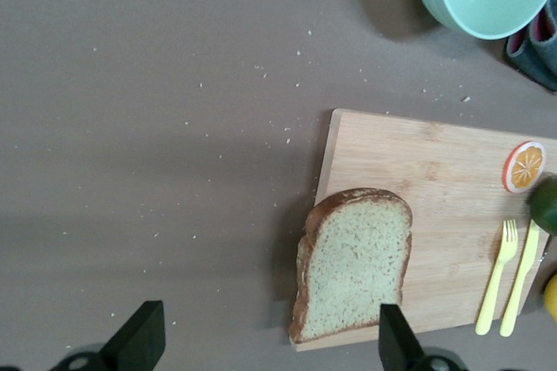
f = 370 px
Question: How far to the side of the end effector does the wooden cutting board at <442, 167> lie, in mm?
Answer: right 149 mm

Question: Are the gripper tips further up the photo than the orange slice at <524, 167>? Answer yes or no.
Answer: no

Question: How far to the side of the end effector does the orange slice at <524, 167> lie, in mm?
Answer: right 252 mm

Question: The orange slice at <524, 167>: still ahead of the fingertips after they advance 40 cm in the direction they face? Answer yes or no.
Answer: no

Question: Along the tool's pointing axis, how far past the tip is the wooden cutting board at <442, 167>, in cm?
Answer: about 19.0 cm

